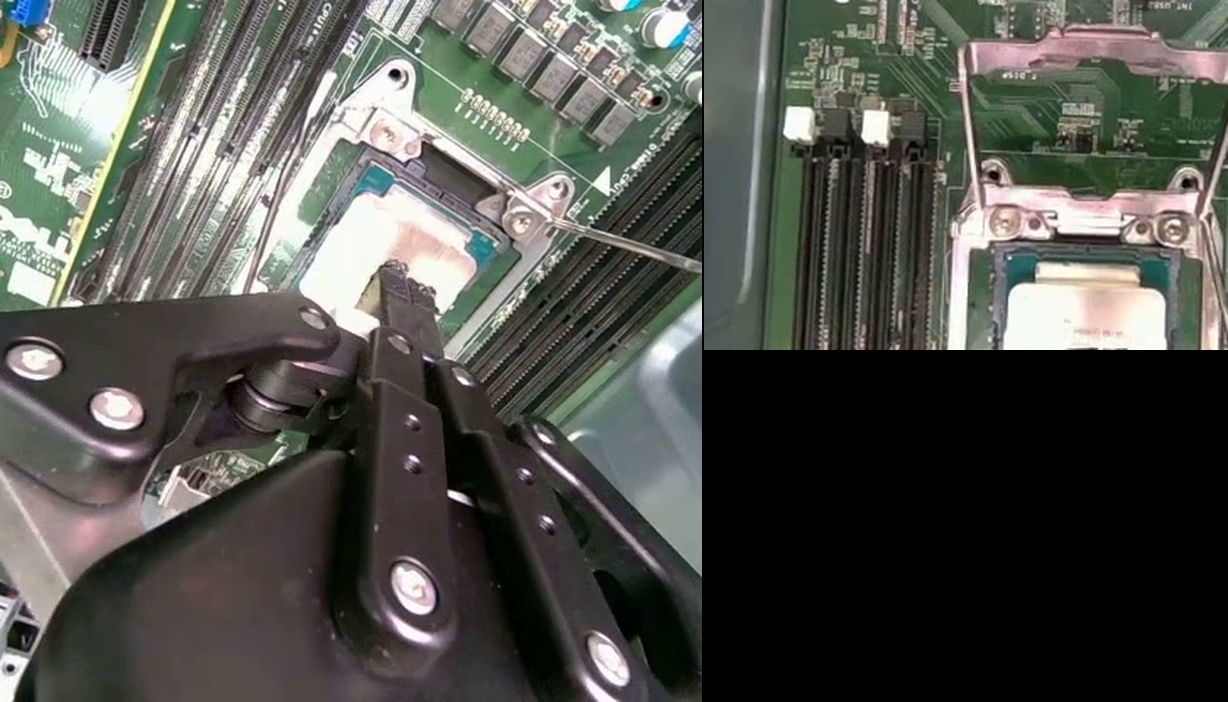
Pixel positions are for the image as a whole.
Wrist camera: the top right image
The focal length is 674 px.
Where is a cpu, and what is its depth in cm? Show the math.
Position in the image: (1079, 318)
Endpoints: (1002, 342), (1166, 342)
Size in the image = 1166 - 1002 = 164 px
Physical size ~ 4.4 cm
Distance = focal length * physical size / size in the image = 674 * 4.4 / 164 = 18.1 cm
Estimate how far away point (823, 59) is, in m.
0.194
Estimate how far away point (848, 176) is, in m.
0.187
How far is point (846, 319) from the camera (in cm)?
18.6
